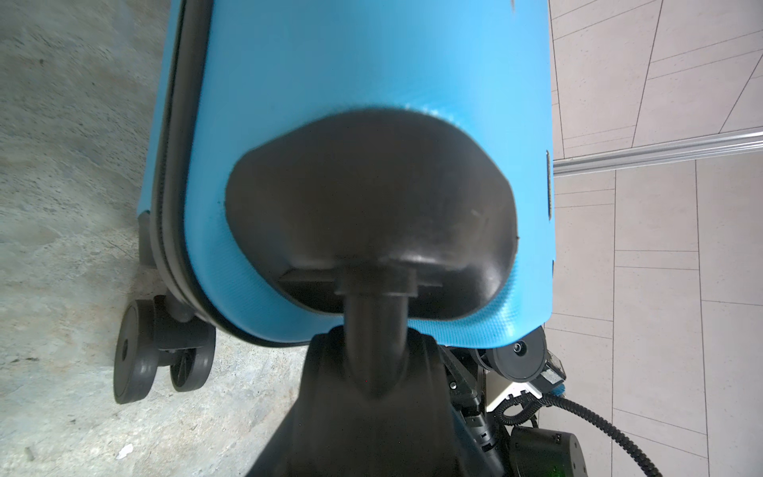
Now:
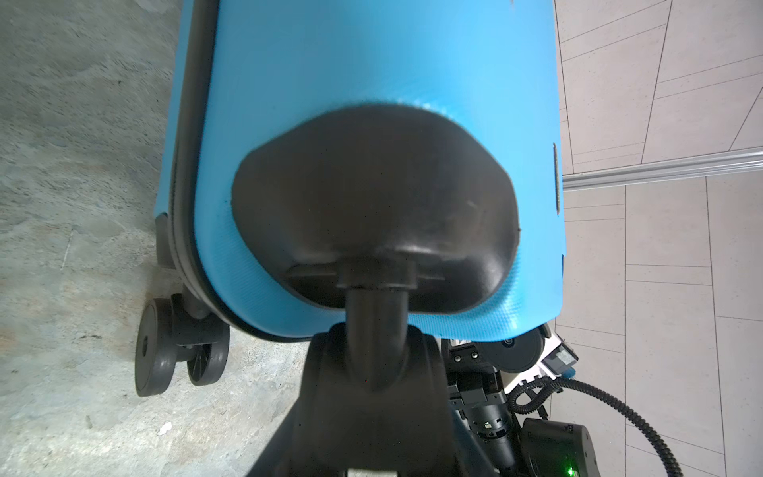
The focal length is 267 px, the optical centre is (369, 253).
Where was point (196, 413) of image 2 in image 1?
[161, 432]
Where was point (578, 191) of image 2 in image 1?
[569, 176]
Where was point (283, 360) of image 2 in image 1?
[260, 366]
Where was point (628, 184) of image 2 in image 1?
[618, 169]
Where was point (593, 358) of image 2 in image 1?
[581, 344]
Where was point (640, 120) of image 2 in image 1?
[631, 102]
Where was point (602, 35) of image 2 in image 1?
[595, 11]
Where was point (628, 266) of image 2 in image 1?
[618, 252]
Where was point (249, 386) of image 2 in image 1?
[222, 397]
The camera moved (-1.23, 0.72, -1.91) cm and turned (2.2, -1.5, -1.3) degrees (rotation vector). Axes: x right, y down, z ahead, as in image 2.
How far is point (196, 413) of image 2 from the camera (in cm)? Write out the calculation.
In image 1: (161, 432)
Lens distortion: small, but non-square pixels can throw off triangulation
Depth ≈ 21.8 cm
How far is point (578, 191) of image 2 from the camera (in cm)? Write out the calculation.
In image 1: (569, 176)
Lens distortion: small
With the camera's turn undone = (569, 176) rotated by (-2.2, 1.5, 1.3) degrees = (580, 190)
Parallax in x = 580 - 578 = 2 px, too small to triangulate
Depth ≈ 75.7 cm
